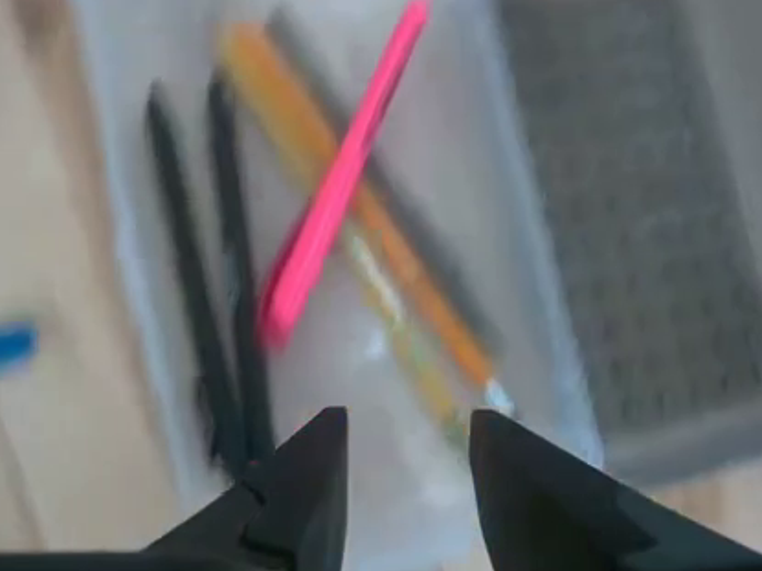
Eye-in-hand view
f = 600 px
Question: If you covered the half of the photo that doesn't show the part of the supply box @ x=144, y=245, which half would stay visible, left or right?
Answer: left

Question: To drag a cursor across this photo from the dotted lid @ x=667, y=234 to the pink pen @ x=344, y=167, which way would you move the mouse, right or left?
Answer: left

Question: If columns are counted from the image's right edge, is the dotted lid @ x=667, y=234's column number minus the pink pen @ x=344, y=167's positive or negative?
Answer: negative

